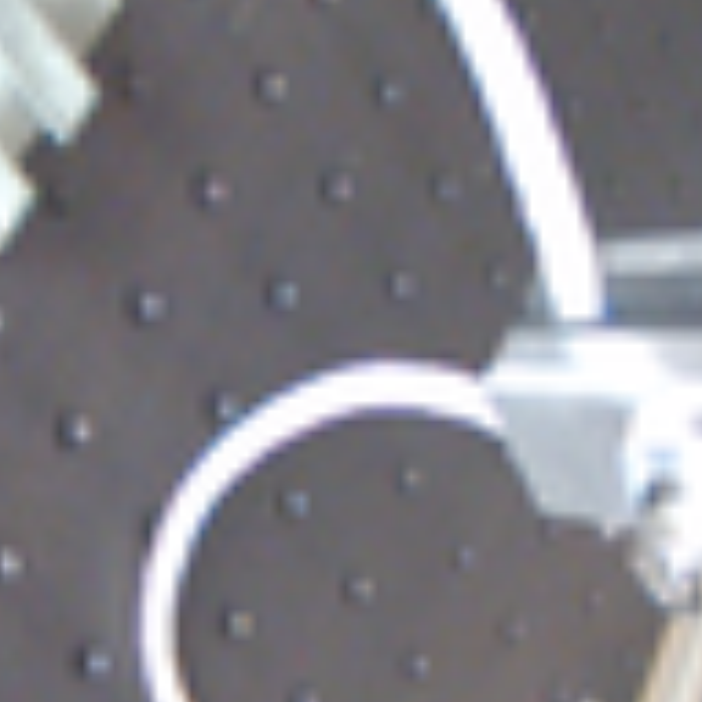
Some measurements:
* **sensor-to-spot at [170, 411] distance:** 9.4 inches
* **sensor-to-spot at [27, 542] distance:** 8.6 inches
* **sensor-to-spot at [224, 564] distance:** 9.8 inches
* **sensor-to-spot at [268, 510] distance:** 10.0 inches
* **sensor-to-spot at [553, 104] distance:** 12.6 inches
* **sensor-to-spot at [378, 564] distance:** 10.9 inches
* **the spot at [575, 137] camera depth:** 12.8 inches
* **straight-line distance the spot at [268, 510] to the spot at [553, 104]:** 4.9 inches
